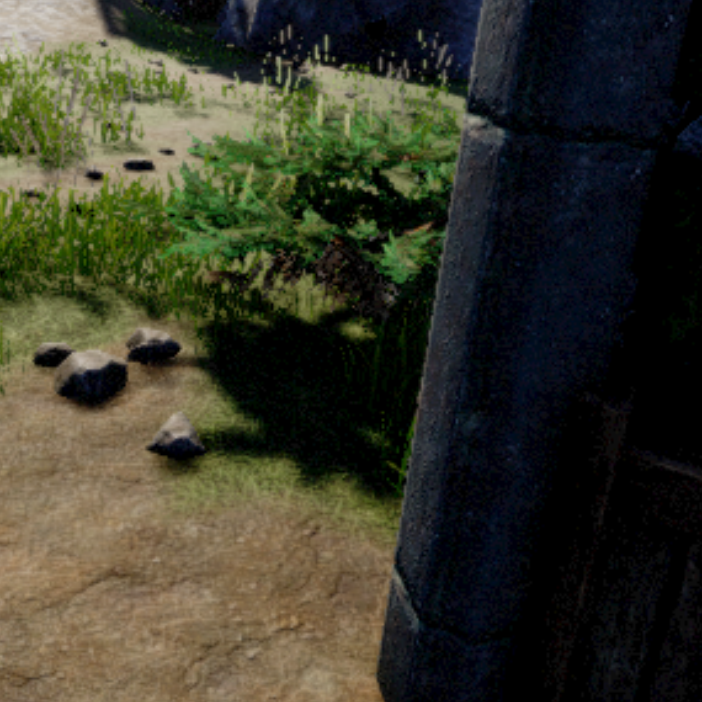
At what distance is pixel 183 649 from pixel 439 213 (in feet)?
9.63

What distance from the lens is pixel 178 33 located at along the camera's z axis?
791 inches

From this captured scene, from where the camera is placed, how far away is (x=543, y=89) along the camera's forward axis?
1.63m

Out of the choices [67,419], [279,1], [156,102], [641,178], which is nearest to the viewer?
[641,178]

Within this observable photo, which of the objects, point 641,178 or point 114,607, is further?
point 114,607

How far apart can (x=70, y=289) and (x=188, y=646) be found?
3007 millimetres

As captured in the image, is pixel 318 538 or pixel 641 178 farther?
pixel 318 538

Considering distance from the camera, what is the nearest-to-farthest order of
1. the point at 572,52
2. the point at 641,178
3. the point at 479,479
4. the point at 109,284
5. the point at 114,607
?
the point at 572,52 < the point at 641,178 < the point at 479,479 < the point at 114,607 < the point at 109,284

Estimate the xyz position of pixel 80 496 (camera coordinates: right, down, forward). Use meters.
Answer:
(-1.05, 0.53, 3.29)

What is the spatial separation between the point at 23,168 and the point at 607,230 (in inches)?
276

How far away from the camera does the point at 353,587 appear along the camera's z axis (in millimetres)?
2990

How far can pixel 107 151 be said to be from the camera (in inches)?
338

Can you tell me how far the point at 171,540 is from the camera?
10.2 feet

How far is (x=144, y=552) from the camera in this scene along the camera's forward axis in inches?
120

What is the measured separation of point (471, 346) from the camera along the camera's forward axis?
191 centimetres

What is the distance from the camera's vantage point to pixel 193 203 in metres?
4.72

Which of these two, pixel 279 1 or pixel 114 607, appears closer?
pixel 114 607

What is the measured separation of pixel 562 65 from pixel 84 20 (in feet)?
62.0

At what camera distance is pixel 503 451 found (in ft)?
6.45

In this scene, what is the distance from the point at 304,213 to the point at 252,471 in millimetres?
1387

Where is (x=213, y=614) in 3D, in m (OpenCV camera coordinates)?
(-0.44, 0.84, 2.81)

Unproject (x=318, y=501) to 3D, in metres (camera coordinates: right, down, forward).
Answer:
(-0.12, 0.59, 3.41)

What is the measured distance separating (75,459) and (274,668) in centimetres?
136
